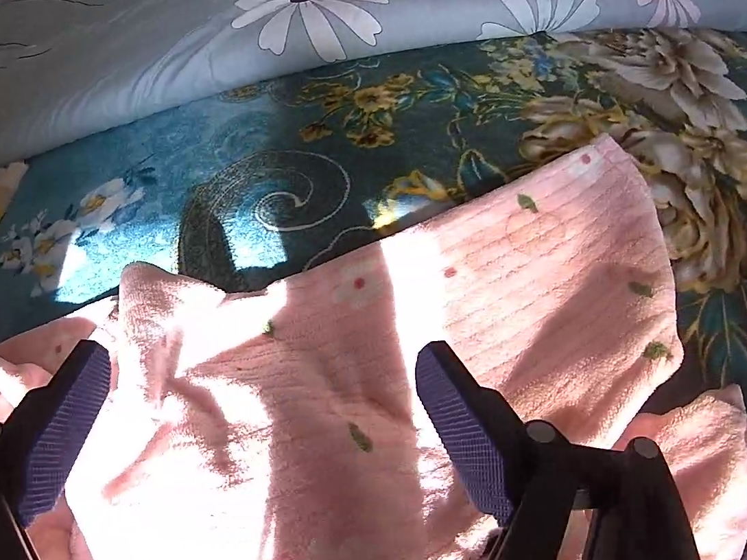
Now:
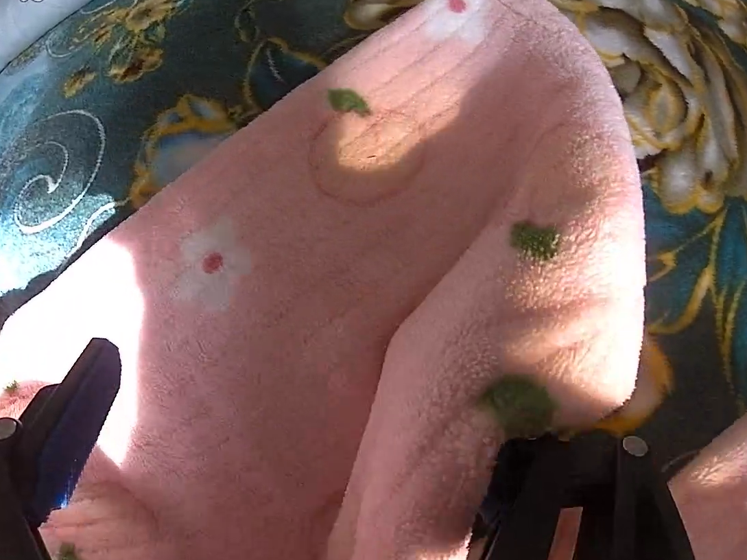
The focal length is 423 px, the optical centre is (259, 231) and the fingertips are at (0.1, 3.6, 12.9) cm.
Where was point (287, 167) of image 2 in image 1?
[493, 231]
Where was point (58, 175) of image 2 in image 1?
[305, 196]
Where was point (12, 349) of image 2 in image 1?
[272, 308]
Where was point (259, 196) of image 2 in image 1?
[478, 243]
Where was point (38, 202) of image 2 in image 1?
[284, 210]
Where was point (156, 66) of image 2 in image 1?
[389, 143]
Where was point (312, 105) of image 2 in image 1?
[508, 200]
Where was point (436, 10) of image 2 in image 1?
[575, 160]
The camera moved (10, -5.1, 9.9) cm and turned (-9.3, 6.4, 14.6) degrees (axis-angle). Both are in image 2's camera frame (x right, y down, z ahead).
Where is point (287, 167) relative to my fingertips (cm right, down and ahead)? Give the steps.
Match in image 1: (493, 231)
Lens distortion: too large to triangulate
Depth: about 14.5 cm
Right of the camera = (x - centre x) * depth / focal length = (287 - 259) * 14.5 / 423 = 1.0 cm
Down from the camera = (y - centre y) * depth / focal length = (167 - 231) * 14.5 / 423 = -2.2 cm
Offset = (right, down, depth) - fingertips = (1.0, -2.2, 14.5) - (0.1, 3.6, 12.9) = (0.9, -5.8, 1.6) cm
Is that point where the fingertips would close? no
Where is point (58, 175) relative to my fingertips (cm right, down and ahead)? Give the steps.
Match in image 1: (305, 196)
Lens distortion: too large to triangulate
Depth: about 22.3 cm
Right of the camera: about -11.6 cm
Down from the camera: about -3.3 cm
Offset = (right, down, depth) - fingertips = (-11.6, -3.3, 22.3) - (0.1, 3.6, 12.9) = (-11.7, -6.9, 9.4) cm
Is that point where the fingertips would close? no
